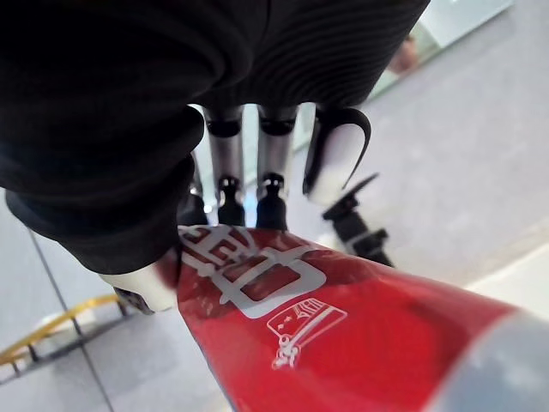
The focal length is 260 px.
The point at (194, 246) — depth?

10.3 cm.

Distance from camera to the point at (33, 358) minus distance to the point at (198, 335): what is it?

42.9 cm.

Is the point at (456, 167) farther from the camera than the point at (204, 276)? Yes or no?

Yes.

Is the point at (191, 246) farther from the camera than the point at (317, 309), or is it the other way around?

The point at (191, 246).

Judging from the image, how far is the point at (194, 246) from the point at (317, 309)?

5.6 cm.

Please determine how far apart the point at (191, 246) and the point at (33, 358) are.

66.8 cm.

